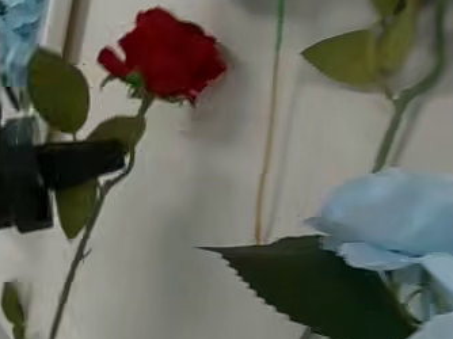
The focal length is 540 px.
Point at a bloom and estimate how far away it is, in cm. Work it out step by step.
Pixel: (167, 56)
Edges: (125, 35), (213, 81)
Apparent size = sqrt((213 - 125)^2 + (81 - 35)^2) = 99 px
Physical size: about 7.7 cm
Distance from the camera = focal length * physical size / apparent size = 540 * 7.7 / 99 = 42.0 cm
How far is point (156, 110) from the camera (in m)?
0.51
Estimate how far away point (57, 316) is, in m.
0.64
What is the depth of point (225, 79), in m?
0.43
